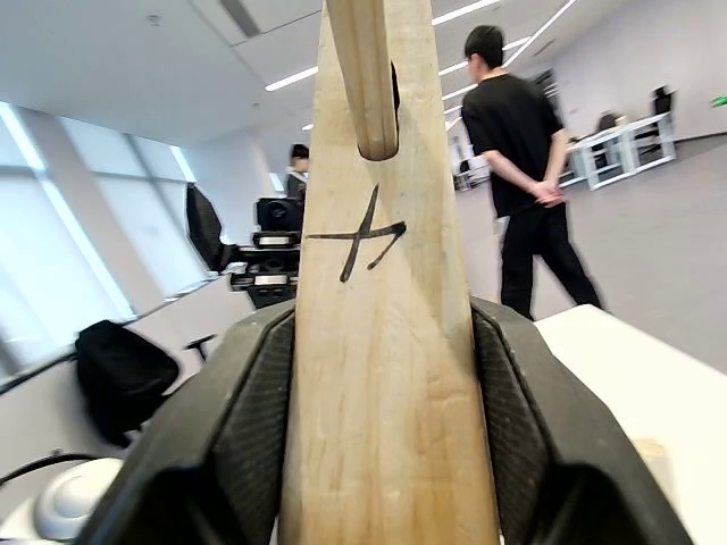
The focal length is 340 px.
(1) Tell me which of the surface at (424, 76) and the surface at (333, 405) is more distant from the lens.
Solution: surface at (424, 76)
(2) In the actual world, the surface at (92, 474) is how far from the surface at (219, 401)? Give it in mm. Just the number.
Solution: 333
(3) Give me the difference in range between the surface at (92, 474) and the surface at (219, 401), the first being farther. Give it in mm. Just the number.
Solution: 224
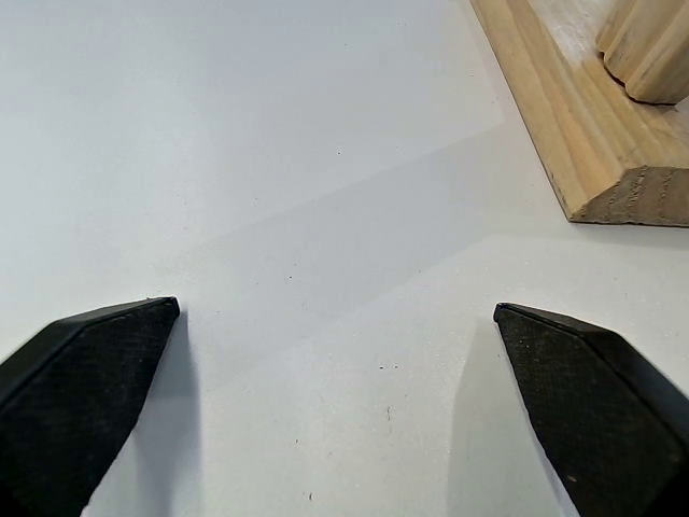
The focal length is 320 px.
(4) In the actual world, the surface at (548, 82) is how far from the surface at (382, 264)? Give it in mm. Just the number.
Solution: 91
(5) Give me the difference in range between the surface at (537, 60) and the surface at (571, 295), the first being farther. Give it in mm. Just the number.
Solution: 22
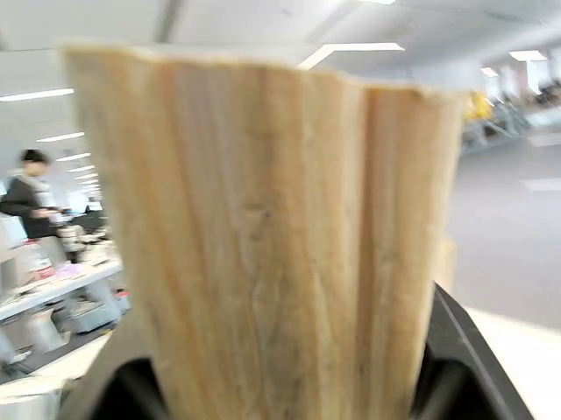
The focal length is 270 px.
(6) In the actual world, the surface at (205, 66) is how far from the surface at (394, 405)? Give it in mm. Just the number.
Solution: 77
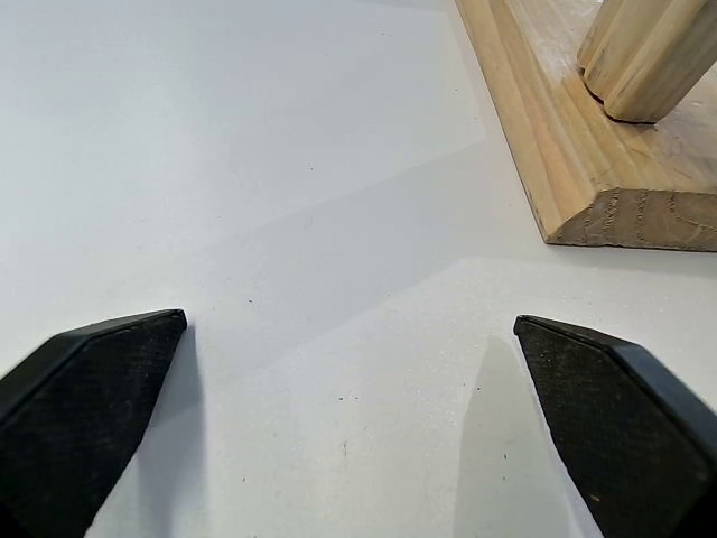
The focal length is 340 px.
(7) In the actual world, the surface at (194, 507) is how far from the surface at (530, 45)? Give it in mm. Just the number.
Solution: 185
